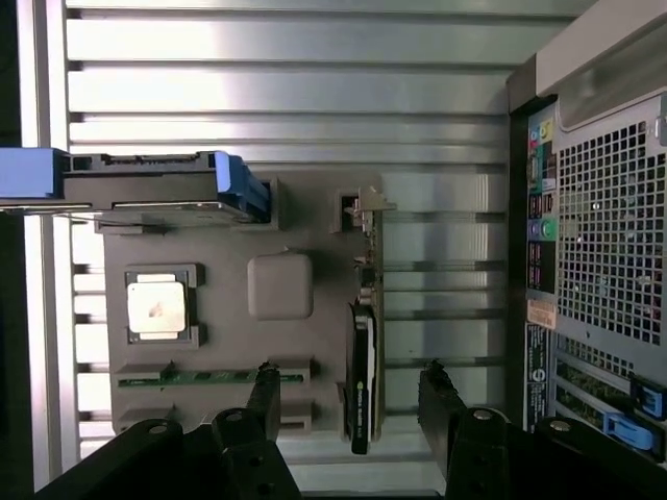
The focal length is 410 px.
I need to know which is nearer the camera, the gpu at (361, 385) or pixel (133, 388). Format: JSON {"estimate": "gpu at (361, 385)"}
Please report how much more distance separates the camera from pixel (395, 172) than from pixel (475, 446). In mm, please. Format: JSON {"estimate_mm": 240}
Pixel (519, 159) is how far from the camera? In mm, please. Format: JSON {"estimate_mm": 313}
Would you say pixel (159, 198) or pixel (298, 33) is farther from the camera? Format: JSON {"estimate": "pixel (298, 33)"}
Estimate the camera's range to pixel (478, 222). In mm, please. Format: JSON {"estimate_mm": 331}
So how far is the gpu at (361, 385) from pixel (519, 159)? In mm, please. Format: JSON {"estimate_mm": 208}
How far from pixel (159, 198) is pixel (298, 33)? In mm, please. Format: JSON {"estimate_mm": 219}
